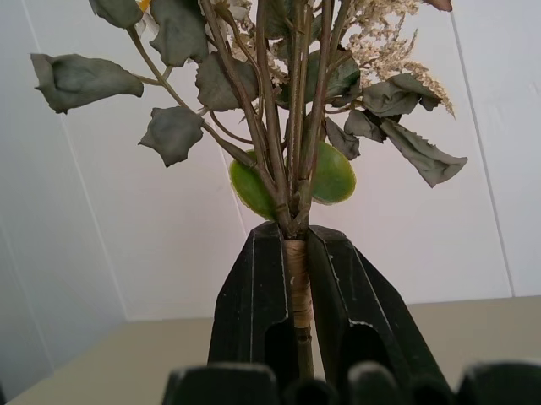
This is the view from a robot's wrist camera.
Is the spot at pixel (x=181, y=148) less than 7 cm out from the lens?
no
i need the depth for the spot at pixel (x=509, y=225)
46.3 cm
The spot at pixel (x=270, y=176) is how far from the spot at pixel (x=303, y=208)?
1.4 cm
